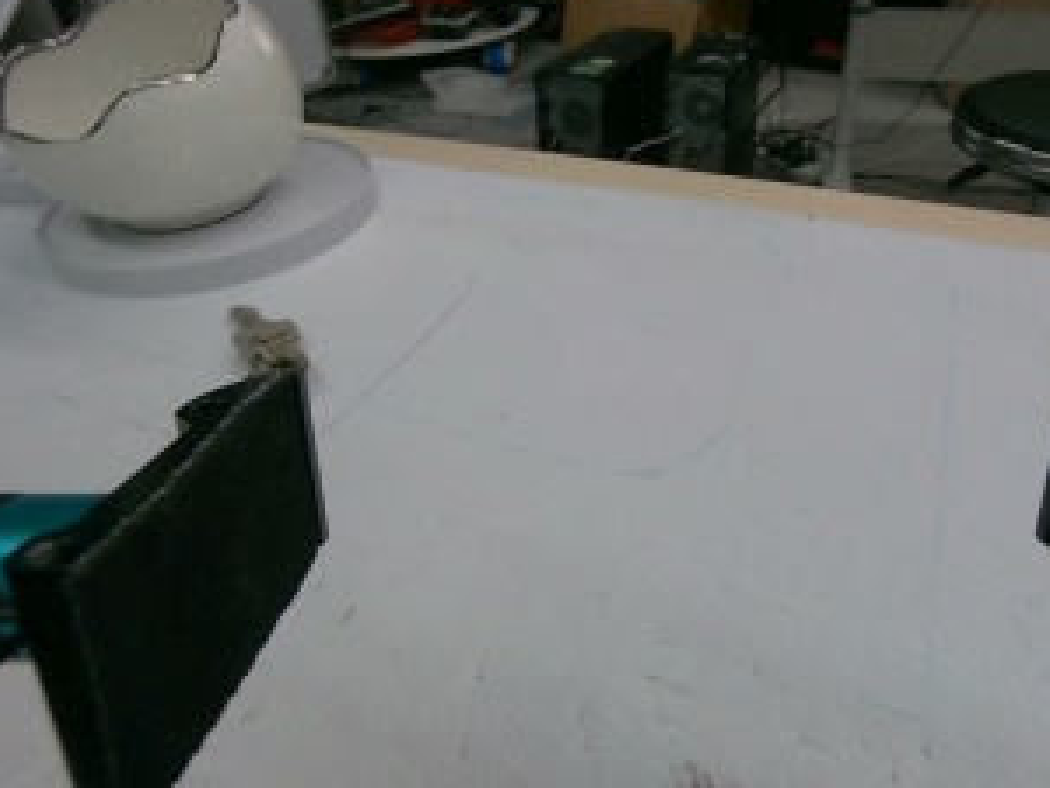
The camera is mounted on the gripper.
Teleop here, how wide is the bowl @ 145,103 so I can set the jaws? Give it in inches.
5.0 in
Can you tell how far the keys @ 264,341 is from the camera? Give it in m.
0.299 m
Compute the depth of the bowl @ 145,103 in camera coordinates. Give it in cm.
31.5 cm
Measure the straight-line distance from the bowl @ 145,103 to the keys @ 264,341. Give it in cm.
11.6 cm
